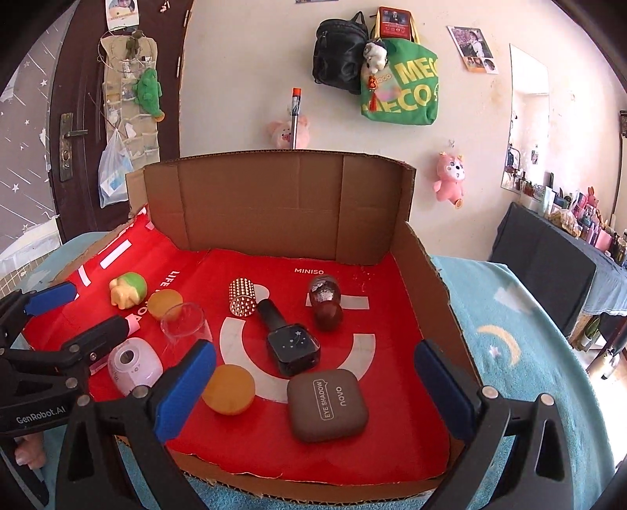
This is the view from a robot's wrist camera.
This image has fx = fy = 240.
Along the camera's viewing axis, the surface at (340, 450) is 11.9 centimeters out.
The camera is separated from the surface at (482, 262) by 35.3 centimeters.
The surface at (296, 72) sits 81.7 centimeters from the camera.
